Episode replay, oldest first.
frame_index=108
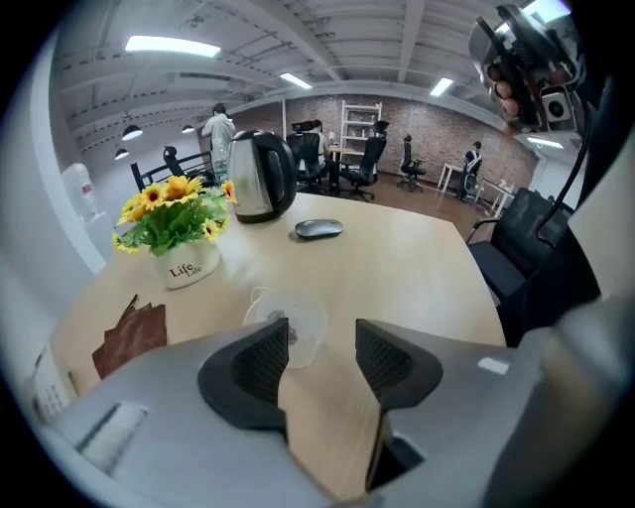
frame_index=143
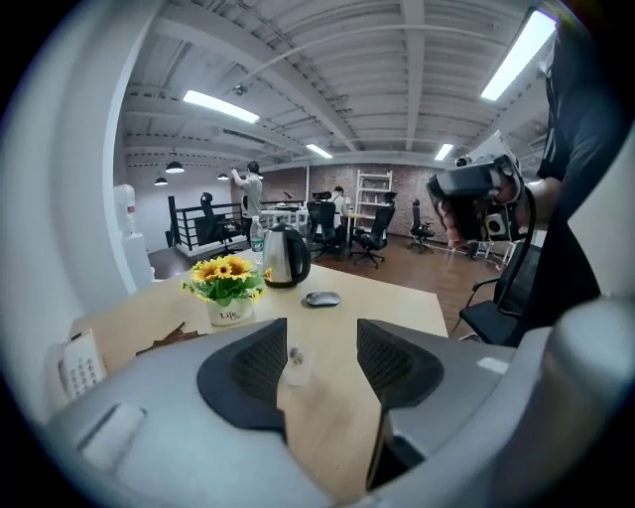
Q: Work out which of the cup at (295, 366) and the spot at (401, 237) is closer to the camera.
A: cup at (295, 366)
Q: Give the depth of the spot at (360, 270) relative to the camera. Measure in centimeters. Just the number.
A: 235
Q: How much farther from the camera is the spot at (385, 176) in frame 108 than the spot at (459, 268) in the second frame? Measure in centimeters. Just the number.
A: 152
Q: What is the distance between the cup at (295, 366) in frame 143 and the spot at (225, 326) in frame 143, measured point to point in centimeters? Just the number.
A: 21
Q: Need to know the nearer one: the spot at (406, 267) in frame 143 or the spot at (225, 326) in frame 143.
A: spot at (225, 326) in frame 143
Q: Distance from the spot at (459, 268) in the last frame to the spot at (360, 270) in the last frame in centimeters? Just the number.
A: 221
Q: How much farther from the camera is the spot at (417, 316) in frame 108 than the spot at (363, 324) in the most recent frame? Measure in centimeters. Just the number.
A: 9
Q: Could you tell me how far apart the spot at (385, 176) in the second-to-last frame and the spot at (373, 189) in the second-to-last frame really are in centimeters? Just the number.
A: 147
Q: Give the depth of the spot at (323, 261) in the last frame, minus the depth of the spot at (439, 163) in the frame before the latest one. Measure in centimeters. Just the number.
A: -57
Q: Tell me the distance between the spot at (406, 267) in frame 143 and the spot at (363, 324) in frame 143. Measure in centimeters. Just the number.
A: 286
